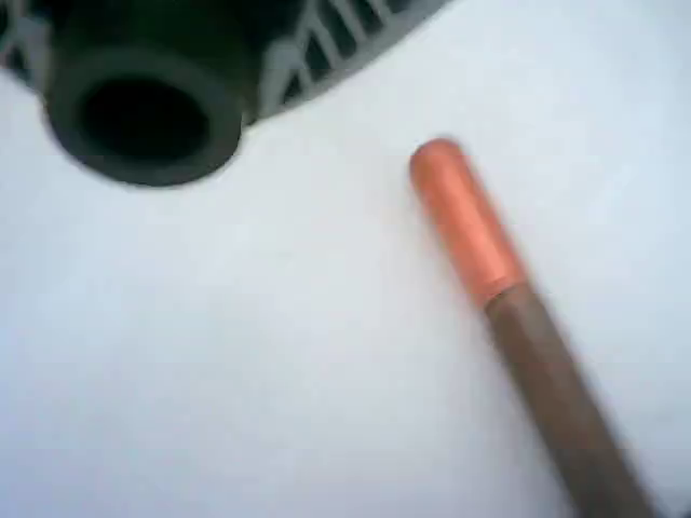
Prompt: How far do you reckon point (117, 43) is from point (632, 372)?
A. 22cm
B. 33cm
Response: A.

Prompt: What's the range from the camera to point (608, 303)?
A. 12cm
B. 8cm
C. 19cm
D. 5cm
Response: C.

Prompt: Compute the depth of point (646, 26) in camera coordinates.
A. 29cm
B. 15cm
C. 59cm
Response: B.

Prompt: Give me the depth of point (632, 372).
A. 5cm
B. 21cm
C. 11cm
Response: B.

Prompt: Distance of point (117, 43) from the lens?
A. 6cm
B. 12cm
C. 3cm
D. 1cm
Response: A.

Prompt: distance point (608, 303) and point (646, 26)
A. 6cm
B. 4cm
C. 10cm
D. 16cm
Response: C.

